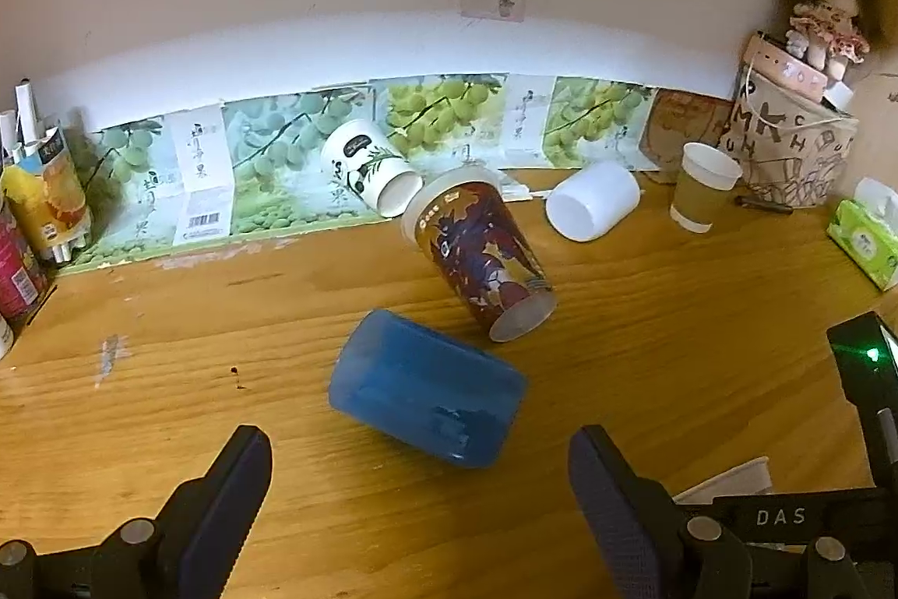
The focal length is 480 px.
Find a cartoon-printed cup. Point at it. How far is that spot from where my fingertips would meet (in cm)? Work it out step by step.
Where the fingertips would meet: pixel (413, 433), depth ≈ 13.1 cm
Cartoon-printed cup: pixel (459, 216), depth ≈ 33.6 cm
Ahead = object depth - fingertip depth = 33.6 - 13.1 = 20.5 cm
Right of the fingertips ≈ 3.2 cm
Down from the fingertips ≈ -10.0 cm
Straight-line distance = √(ahead² + right² + down²) = √(20.5² + 3.2² + (-10.0)²) = 23.0 cm
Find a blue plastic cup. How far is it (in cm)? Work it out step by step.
Pixel: (403, 378)
Edges: (341, 352), (510, 426)
Apparent size = √((510 - 341)² + (426 - 352)²) = 184 px
Actual size ≈ 10.0 cm
Depth = focal length × actual size / apparent size = 480 × 10.0 / 184 = 26.1 cm
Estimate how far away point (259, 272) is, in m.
0.39
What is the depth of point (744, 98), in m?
0.52
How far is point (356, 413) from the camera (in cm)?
26.6
